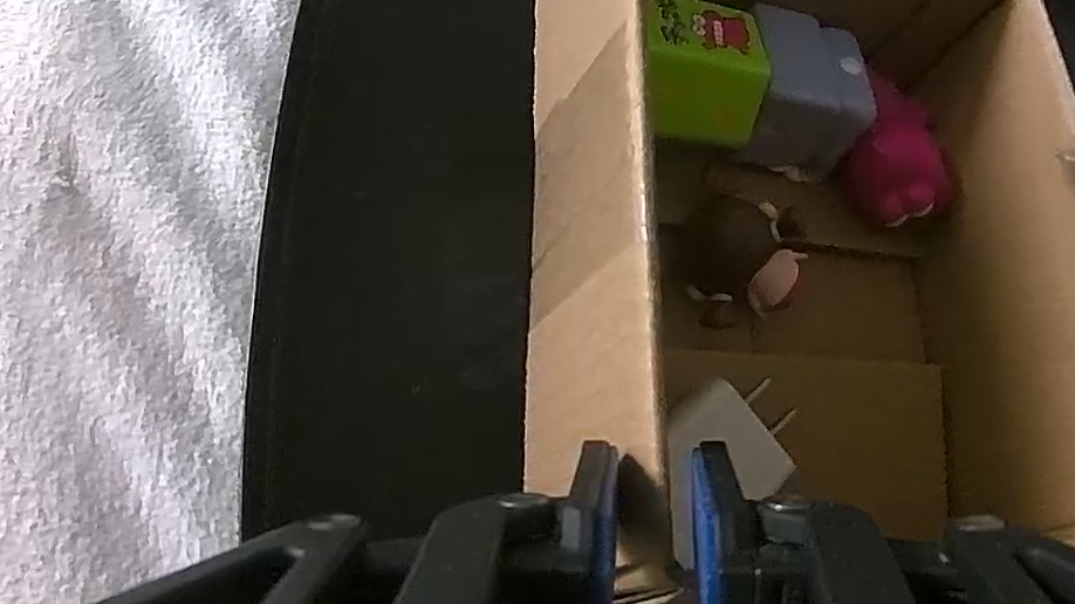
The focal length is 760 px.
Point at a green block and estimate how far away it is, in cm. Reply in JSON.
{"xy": [711, 66], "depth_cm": 22.5}
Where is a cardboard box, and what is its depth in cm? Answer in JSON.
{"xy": [912, 320], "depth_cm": 27.1}
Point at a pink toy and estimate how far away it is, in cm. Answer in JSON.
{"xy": [892, 172], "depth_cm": 25.4}
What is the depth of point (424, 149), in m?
0.239
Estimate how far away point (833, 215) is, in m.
0.271
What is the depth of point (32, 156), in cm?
18.9
